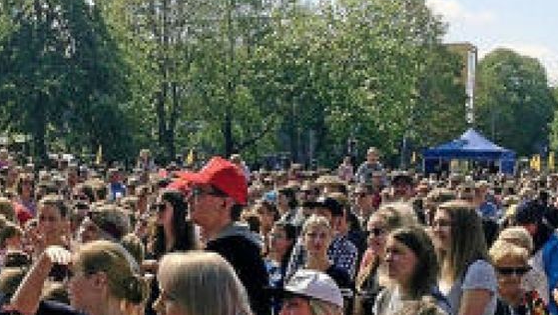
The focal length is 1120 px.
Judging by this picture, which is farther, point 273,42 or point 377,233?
point 273,42

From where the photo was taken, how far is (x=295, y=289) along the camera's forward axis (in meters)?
4.62

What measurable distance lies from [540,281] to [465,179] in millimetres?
12604

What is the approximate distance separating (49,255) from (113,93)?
99.8ft

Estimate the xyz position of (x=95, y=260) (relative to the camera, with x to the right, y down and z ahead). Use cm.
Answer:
(-79, 44, 480)

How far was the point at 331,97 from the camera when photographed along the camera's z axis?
46635mm

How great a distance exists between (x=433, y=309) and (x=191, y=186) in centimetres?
234

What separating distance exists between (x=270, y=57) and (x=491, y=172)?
36.7ft

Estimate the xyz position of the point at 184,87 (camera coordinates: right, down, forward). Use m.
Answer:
(-4.04, -2.98, 47.84)

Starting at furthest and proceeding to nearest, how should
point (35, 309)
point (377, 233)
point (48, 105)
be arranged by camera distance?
1. point (48, 105)
2. point (377, 233)
3. point (35, 309)

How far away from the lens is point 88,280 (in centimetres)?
481

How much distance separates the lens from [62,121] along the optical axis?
35120 mm

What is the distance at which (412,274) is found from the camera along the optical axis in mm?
5745

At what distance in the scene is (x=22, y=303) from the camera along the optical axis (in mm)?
5656

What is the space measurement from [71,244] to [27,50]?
26344mm

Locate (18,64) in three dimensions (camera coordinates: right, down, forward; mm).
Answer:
(-7915, -2839, 33733)

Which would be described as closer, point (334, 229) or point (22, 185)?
point (334, 229)

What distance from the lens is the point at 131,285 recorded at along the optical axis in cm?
493

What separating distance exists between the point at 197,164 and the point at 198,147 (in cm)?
1030

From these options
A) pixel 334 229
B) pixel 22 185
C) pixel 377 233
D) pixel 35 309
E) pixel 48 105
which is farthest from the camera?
pixel 48 105

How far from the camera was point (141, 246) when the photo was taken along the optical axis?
708 cm

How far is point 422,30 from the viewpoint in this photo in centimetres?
7808

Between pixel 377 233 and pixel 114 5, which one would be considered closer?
pixel 377 233
